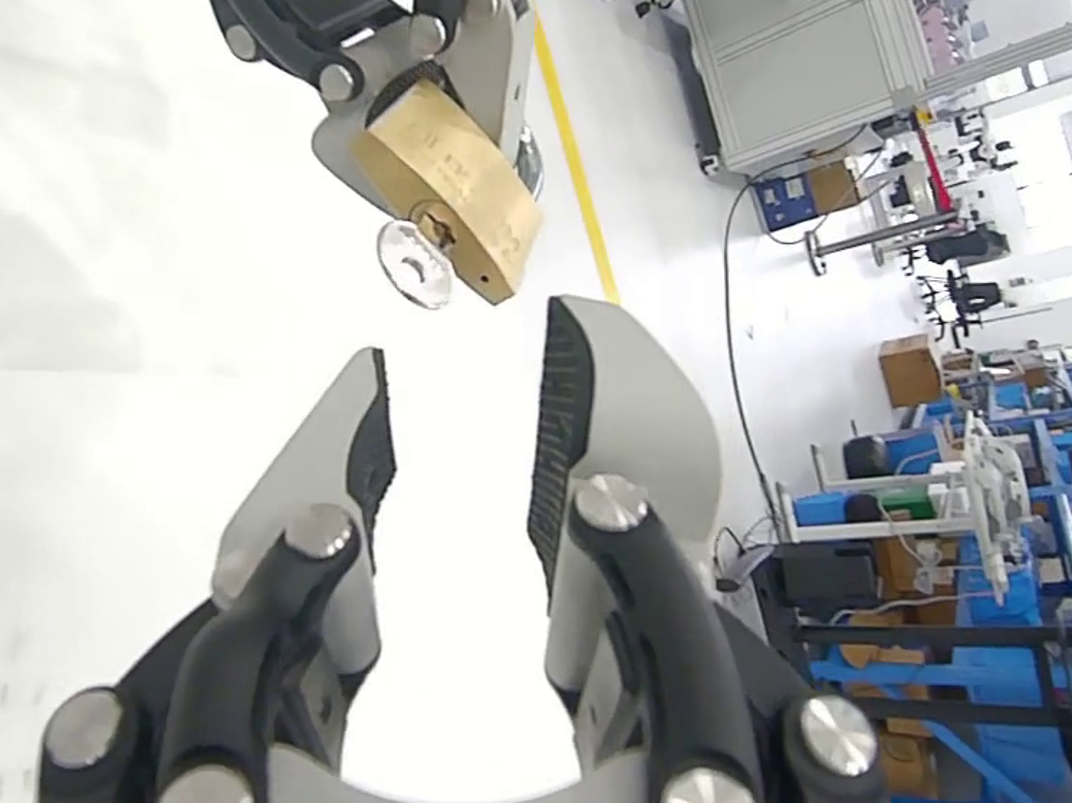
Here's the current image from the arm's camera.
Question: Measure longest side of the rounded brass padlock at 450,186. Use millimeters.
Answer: 44 millimeters

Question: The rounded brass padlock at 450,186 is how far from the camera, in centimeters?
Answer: 14.3 centimeters

